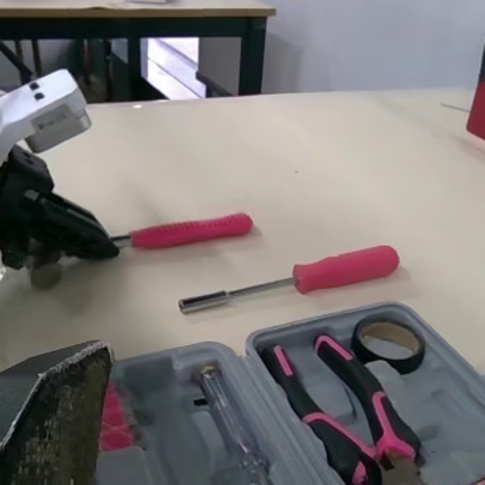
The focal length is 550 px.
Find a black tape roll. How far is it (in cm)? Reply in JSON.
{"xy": [378, 327], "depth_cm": 34.0}
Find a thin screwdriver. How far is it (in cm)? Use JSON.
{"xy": [375, 261], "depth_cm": 39.7}
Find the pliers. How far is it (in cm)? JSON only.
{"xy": [384, 465], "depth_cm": 26.1}
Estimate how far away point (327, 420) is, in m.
0.276
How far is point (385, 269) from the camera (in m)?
0.401
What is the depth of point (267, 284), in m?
0.390
